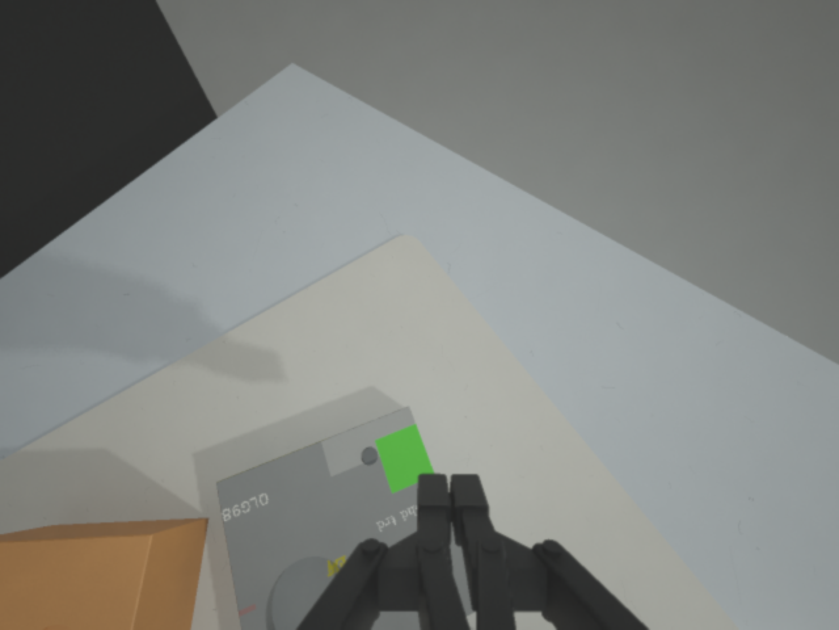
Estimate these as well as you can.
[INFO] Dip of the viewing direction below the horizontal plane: 68 degrees
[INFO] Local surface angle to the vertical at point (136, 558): 90 degrees
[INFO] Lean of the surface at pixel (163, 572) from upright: 0 degrees
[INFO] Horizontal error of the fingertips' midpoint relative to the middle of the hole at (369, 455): 1.4 inches
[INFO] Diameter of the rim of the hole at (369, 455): 0.4 inches
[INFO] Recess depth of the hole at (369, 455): 0.4 inches
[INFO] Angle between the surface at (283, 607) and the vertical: 90 degrees
